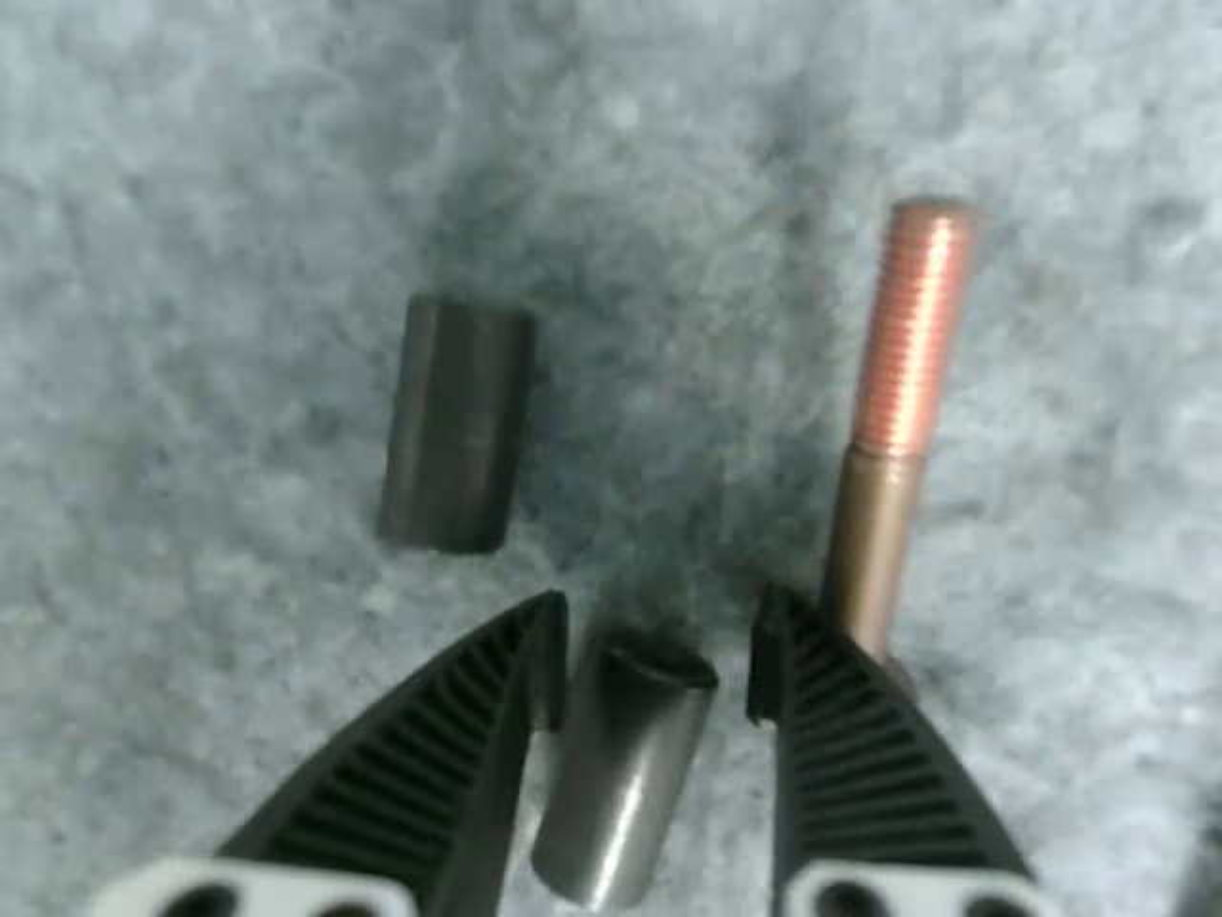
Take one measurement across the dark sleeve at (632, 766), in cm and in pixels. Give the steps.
Real size ≈ 1.9 cm
Endpoints: (557, 741), (682, 784)
Size in pixels = sqrt((682 - 557)^2 + (784 - 741)^2) = 132 px
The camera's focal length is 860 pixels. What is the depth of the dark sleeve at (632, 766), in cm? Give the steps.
Distance = focal length * real size / size in pixels = 860 * 1.9 / 132 = 12.4 cm
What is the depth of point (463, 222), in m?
0.123
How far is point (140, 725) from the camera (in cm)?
13.6
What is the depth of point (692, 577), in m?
0.128
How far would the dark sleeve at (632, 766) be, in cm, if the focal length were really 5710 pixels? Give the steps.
Distance = focal length * real size / size in pixels = 5710 * 1.9 / 132 = 82.2 cm
